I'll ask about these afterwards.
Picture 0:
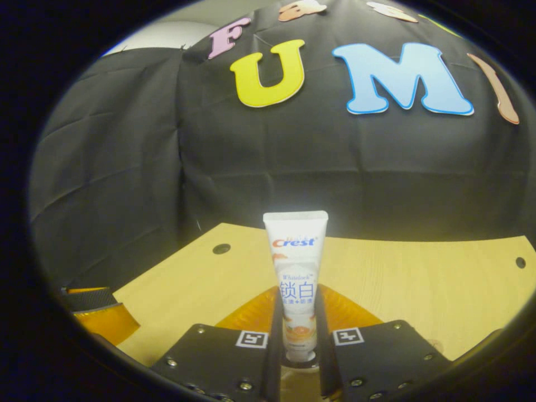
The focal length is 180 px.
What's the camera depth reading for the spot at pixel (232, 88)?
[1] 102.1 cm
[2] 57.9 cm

[2] 57.9 cm

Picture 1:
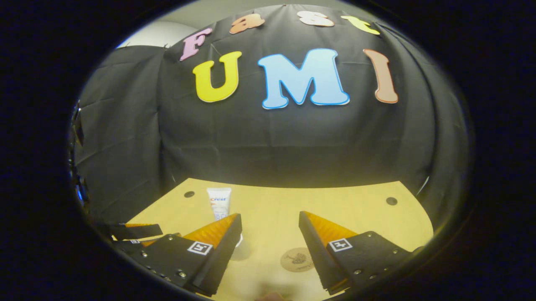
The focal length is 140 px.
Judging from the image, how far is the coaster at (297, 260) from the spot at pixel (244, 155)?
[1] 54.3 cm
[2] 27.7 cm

[1] 54.3 cm

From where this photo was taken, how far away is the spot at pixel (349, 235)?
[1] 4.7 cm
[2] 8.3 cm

[2] 8.3 cm

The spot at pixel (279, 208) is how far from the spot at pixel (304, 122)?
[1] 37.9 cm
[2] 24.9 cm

[1] 37.9 cm

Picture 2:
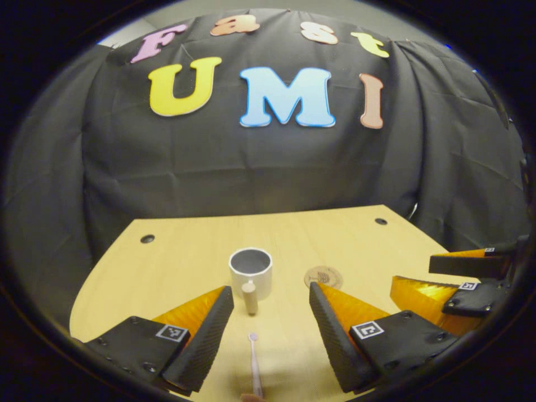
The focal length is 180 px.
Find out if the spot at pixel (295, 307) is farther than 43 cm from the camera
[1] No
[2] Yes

[1] No

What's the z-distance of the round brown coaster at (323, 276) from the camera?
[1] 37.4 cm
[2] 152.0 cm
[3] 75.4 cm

[1] 37.4 cm

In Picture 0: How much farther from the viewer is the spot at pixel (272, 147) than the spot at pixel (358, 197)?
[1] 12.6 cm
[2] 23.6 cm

[1] 12.6 cm

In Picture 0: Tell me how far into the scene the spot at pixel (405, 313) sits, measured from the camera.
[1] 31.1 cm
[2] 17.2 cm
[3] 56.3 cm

[2] 17.2 cm

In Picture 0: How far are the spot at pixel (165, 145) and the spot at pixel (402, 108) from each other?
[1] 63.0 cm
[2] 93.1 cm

[2] 93.1 cm

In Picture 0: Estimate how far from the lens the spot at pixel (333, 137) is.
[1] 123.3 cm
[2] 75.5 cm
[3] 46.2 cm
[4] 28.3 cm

[3] 46.2 cm

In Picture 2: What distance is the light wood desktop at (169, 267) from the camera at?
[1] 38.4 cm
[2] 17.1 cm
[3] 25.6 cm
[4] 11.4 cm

[1] 38.4 cm

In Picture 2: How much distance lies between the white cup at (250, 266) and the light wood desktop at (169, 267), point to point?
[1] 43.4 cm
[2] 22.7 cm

[2] 22.7 cm

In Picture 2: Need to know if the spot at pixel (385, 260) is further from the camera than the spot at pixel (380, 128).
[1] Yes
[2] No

[2] No

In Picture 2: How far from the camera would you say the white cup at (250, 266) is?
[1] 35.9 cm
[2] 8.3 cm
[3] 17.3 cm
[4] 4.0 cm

[1] 35.9 cm

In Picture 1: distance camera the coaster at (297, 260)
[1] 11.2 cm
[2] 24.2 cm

[2] 24.2 cm

